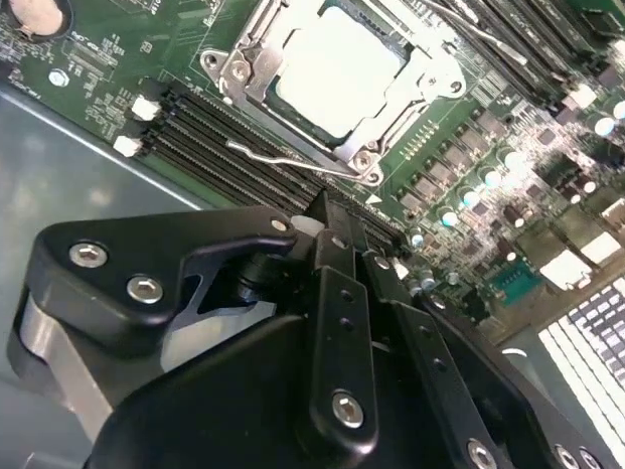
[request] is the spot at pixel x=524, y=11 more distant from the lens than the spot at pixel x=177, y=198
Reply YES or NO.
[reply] NO
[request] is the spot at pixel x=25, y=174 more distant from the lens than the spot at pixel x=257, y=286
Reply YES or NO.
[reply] YES
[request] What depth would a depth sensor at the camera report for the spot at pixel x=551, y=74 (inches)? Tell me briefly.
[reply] The camera depth at the spot at pixel x=551, y=74 is 6.9in.
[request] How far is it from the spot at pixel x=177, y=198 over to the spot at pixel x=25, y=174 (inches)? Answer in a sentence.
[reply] The segment joining the spot at pixel x=177, y=198 and the spot at pixel x=25, y=174 has a length of 2.9in.
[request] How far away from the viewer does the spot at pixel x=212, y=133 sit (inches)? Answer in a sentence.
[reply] The distance between the camera and the spot at pixel x=212, y=133 comes out to 7.5in.
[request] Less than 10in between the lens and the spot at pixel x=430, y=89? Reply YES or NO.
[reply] YES
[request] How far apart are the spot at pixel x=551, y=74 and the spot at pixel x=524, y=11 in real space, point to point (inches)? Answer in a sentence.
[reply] The spot at pixel x=524, y=11 lies at a distance from the spot at pixel x=551, y=74 of about 1.2in.
